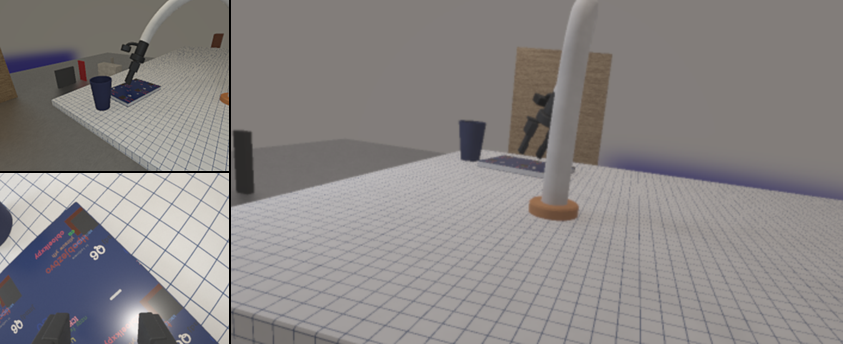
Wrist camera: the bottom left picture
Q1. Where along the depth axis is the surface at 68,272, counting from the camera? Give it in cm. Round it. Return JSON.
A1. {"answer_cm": 17}

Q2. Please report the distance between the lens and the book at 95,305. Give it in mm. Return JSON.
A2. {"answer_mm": 161}

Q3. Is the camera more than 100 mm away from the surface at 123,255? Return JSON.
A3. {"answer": true}

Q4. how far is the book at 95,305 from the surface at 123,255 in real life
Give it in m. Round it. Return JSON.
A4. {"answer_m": 0.05}

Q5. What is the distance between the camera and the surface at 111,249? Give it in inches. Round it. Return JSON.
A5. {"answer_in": 7}

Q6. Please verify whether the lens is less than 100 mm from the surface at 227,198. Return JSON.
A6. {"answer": false}

